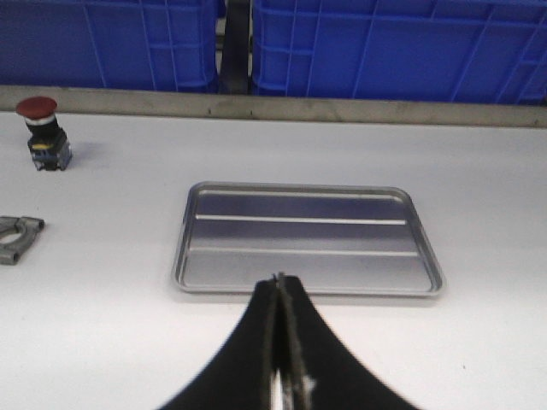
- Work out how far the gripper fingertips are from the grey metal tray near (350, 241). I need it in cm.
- 29.0cm
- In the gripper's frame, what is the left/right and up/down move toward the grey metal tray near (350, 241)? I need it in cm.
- right by 7.4cm, down by 11.0cm
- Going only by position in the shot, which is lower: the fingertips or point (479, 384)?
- point (479, 384)
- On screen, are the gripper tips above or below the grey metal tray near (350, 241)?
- below
